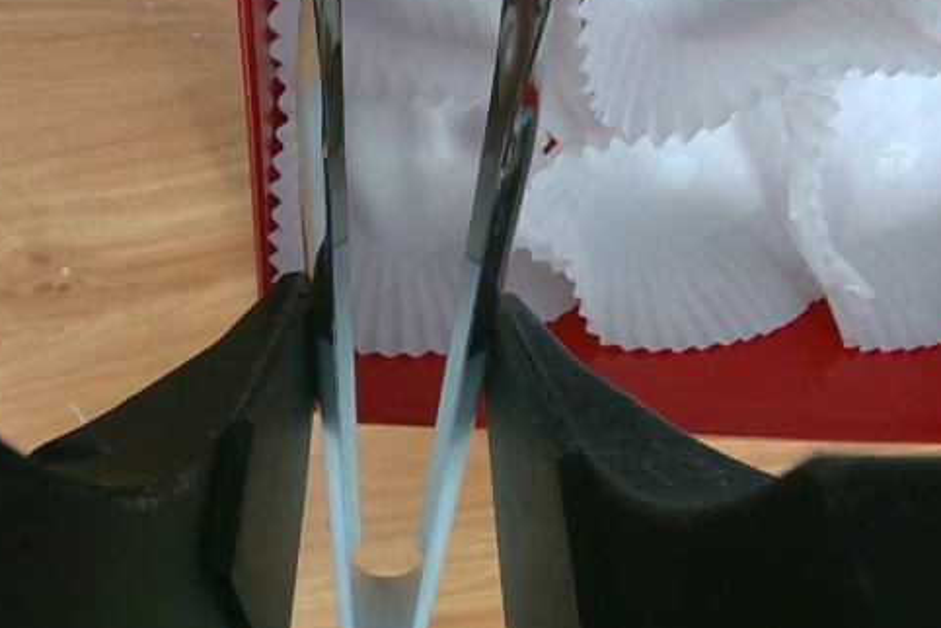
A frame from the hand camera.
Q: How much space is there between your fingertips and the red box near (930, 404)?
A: approx 126 mm
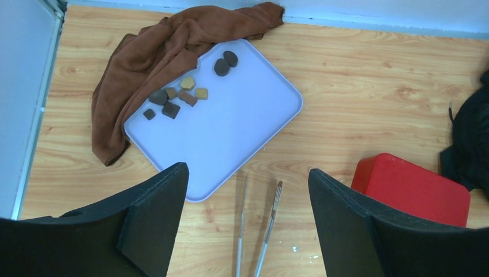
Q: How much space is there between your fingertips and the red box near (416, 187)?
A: approx 407 mm
